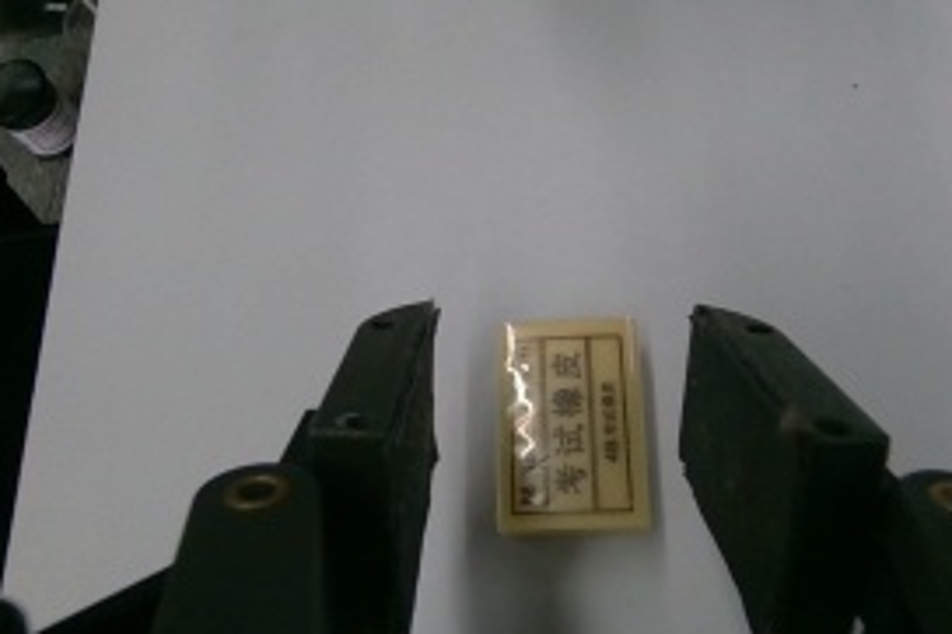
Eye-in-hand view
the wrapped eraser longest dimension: 3.2 cm.
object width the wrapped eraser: 2.1 cm.
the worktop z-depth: 15.1 cm.
